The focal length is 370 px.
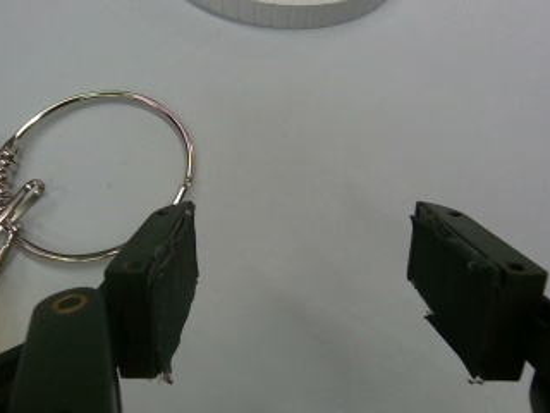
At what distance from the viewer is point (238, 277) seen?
154mm

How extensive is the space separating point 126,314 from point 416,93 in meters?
0.194

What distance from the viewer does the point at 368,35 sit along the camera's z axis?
22.5 centimetres

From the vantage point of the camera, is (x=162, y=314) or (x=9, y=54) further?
(x=9, y=54)

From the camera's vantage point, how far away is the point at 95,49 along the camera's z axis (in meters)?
0.203

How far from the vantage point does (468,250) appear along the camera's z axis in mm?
74

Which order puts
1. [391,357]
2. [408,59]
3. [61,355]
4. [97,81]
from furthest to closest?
[408,59], [97,81], [391,357], [61,355]

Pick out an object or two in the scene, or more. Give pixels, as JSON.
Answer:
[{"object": "ring", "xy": [109, 172]}]

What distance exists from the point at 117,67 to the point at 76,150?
0.055 metres

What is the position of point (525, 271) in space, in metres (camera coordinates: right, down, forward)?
(0.043, 0.011, 0.064)

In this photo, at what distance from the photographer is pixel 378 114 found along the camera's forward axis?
19.9 centimetres

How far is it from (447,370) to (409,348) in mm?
16

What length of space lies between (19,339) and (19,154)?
8.5cm

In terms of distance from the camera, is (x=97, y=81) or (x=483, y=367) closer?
(x=483, y=367)

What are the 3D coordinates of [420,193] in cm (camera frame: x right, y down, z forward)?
(6.9, -0.6, 17.9)

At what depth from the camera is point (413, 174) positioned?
184 mm

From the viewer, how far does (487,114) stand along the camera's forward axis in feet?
0.674

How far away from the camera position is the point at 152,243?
0.076m
